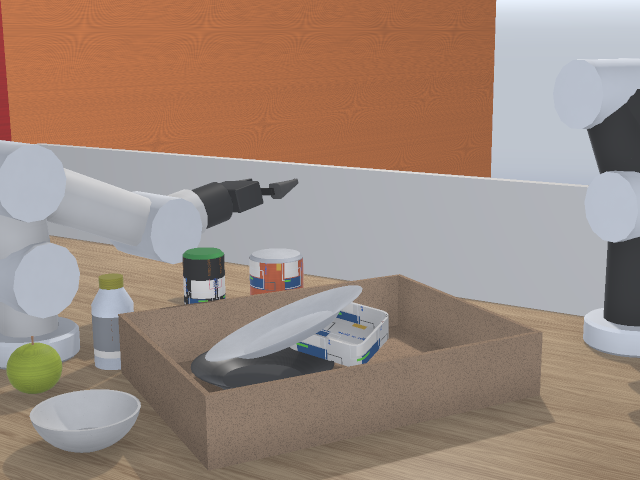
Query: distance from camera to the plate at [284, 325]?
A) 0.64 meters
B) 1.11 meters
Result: B
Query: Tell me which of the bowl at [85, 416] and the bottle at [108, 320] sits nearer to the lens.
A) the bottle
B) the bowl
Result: B
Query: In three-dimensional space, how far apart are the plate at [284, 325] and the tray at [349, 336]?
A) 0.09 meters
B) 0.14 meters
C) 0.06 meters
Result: A
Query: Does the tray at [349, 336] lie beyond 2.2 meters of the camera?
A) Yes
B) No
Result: B
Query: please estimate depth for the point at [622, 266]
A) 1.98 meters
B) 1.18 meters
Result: B
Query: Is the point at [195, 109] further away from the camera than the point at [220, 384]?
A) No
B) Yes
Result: B
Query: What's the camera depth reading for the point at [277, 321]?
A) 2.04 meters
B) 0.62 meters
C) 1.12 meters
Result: C
